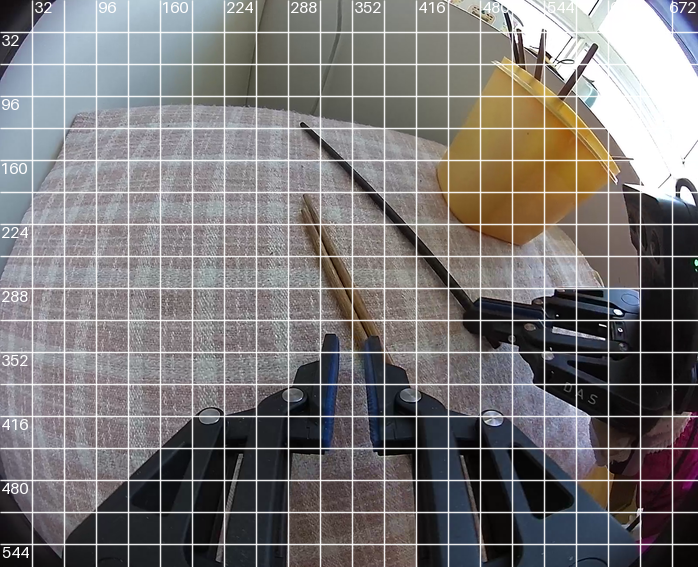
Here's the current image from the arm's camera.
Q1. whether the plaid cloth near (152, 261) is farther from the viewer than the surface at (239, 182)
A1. No.

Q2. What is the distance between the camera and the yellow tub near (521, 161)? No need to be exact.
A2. Approximately 151 mm.

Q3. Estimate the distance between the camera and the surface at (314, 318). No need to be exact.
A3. Approximately 138 mm.

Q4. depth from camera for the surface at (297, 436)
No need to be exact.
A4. Approximately 65 mm.

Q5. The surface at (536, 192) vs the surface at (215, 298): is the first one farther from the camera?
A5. Yes.

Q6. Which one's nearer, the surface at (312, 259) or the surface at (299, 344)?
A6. The surface at (299, 344).

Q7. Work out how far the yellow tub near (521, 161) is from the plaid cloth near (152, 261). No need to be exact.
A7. Approximately 245 mm.

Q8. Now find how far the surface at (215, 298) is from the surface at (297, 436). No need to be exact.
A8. Approximately 87 mm.

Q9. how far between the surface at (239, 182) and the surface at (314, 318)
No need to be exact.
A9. Approximately 105 mm.

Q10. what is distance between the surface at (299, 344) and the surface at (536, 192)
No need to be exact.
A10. Approximately 204 mm.

